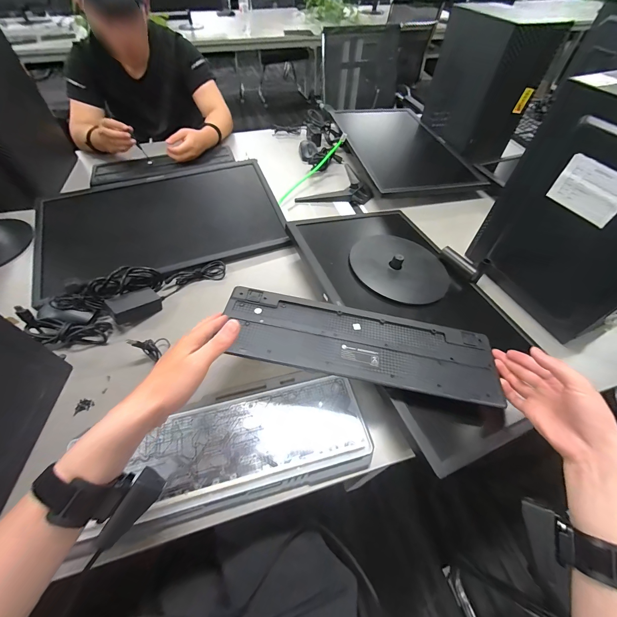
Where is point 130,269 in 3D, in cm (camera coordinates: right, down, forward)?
(-35.5, -7.8, 57.6)

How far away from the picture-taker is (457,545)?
3.165ft

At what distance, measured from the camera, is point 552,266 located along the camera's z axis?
51.5cm

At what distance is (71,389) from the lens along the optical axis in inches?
19.23

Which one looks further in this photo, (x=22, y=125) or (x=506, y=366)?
(x=22, y=125)

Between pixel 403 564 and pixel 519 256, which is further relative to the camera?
pixel 403 564

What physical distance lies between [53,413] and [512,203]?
88.5 cm

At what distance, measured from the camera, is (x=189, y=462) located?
0.410 meters

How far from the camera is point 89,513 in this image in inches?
10.37

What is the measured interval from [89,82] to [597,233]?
147.5 cm

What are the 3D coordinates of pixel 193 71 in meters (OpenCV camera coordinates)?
(-0.434, -0.894, 1.094)

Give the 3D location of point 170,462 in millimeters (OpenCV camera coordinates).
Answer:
(-196, 219, 412)

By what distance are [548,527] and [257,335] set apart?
0.404 m

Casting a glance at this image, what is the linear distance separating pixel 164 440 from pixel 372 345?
0.339 m

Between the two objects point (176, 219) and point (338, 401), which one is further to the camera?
point (176, 219)

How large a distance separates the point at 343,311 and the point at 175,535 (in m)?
0.388

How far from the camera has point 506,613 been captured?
0.846m

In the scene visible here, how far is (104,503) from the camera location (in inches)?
10.73

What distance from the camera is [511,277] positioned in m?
0.590

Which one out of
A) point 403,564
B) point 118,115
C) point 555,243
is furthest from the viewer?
point 118,115

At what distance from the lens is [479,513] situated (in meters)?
0.977

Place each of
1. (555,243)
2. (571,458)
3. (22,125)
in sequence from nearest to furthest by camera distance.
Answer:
(571,458)
(555,243)
(22,125)

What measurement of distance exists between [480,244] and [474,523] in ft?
3.084
